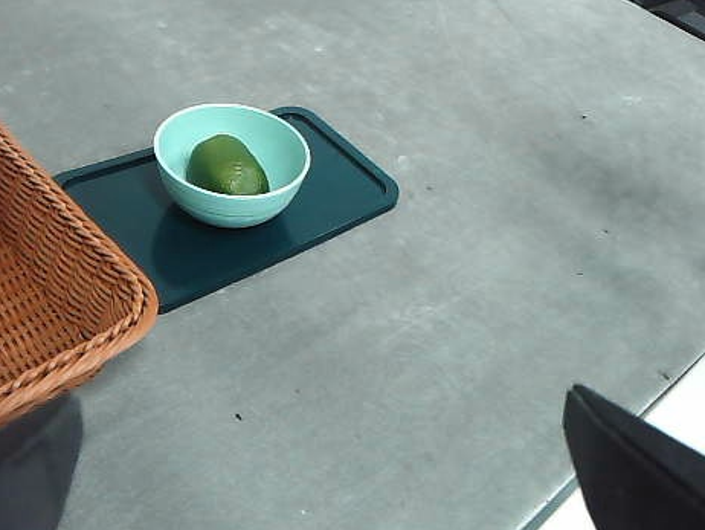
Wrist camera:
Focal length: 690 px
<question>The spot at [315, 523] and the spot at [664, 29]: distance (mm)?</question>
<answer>It comes to 919 mm.</answer>
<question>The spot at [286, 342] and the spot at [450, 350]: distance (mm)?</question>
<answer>It comes to 120 mm.</answer>
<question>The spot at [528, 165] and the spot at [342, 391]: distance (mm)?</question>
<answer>It comes to 351 mm.</answer>
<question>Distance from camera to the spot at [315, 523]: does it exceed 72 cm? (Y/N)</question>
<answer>N</answer>
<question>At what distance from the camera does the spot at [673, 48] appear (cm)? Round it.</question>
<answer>I'd say 98 cm.</answer>
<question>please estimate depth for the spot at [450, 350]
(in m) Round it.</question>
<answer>It's about 0.51 m away.</answer>
